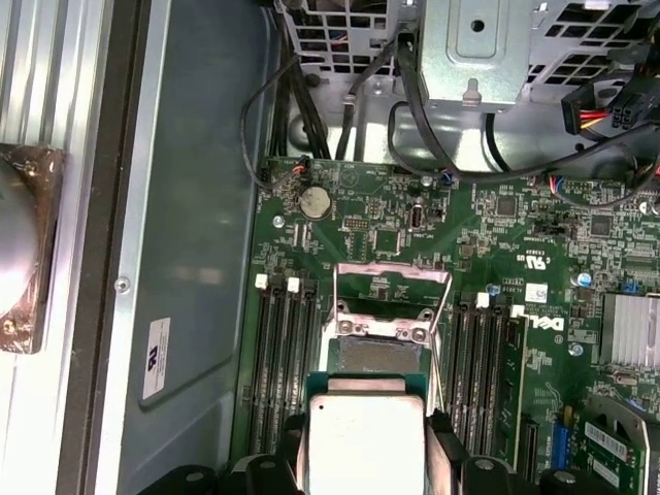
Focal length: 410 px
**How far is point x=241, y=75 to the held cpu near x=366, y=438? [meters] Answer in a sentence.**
The distance separating point x=241, y=75 and the held cpu near x=366, y=438 is roughly 0.197 meters.

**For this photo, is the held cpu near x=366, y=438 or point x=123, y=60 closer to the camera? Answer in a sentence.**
In the depth comparison of the held cpu near x=366, y=438 and point x=123, y=60, the closer one is point x=123, y=60.

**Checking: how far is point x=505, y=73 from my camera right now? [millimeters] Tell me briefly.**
In camera coordinates, point x=505, y=73 has a depth of 184 millimeters.

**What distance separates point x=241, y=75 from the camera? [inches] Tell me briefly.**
Point x=241, y=75 has a depth from the camera of 9.0 inches.

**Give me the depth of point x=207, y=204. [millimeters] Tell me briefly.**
The range from the camera to point x=207, y=204 is 200 millimeters.

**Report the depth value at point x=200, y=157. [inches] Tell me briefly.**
The z-distance from the camera to point x=200, y=157 is 7.3 inches.

